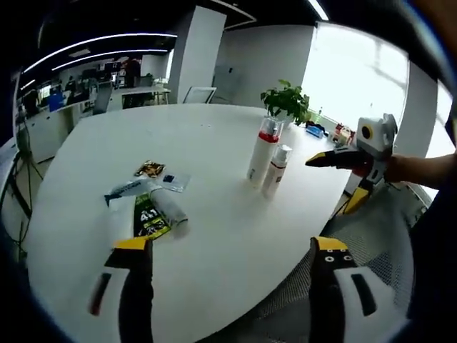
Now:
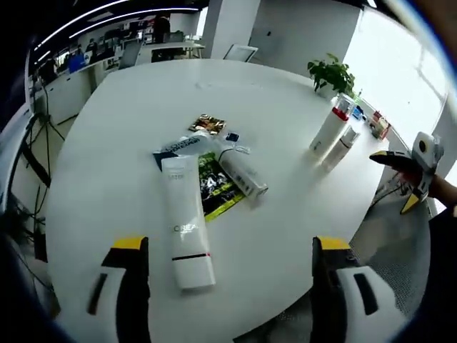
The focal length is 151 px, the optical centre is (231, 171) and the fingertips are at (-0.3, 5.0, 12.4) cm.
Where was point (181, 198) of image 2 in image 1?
[116, 231]
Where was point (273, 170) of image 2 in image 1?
[201, 203]
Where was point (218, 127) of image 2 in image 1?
[158, 171]
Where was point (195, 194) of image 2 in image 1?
[128, 228]
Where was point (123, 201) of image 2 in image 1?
[81, 232]
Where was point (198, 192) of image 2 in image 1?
[131, 226]
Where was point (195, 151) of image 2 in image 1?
[135, 192]
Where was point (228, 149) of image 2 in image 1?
[156, 189]
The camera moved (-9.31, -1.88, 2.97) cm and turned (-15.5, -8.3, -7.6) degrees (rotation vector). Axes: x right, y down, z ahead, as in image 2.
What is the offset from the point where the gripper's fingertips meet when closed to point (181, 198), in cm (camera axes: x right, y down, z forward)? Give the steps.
In image 1: (116, 231)
Lens distortion: too large to triangulate
Estimated depth ~ 18.3 cm
Right of the camera ~ -6.4 cm
Down from the camera ~ 3.4 cm
Offset = (right, down, depth) - fingertips = (-6.4, 3.4, 18.3) - (-0.3, 5.0, 12.4) = (-6.1, -1.6, 5.9) cm
Between the fingers? no
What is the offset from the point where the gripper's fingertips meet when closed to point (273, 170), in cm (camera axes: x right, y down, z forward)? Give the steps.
In image 1: (201, 203)
Lens distortion: small
Corrected for the turn = (201, 203) rotated by (15.5, 8.3, 7.6) degrees = (222, 159)
Parallax in x = 222 - 273 = -51 px
Pixels from centre = 222 - 231 = -9 px
Depth = (focal length * move right - pixels from centre * move ahead) / parallax = (151 * (-9.31) - (-9) * 2.97) / (-51) = (-1405.81 - (-26.73)) / (-51) = -1379.08 / (-51) = 27.0 cm
Right of the camera ~ 7.7 cm
Down from the camera ~ -0.2 cm
Offset = (right, down, depth) - fingertips = (7.7, -0.2, 27.0) - (-0.3, 5.0, 12.4) = (8.0, -5.2, 14.6) cm
Between the fingers? no
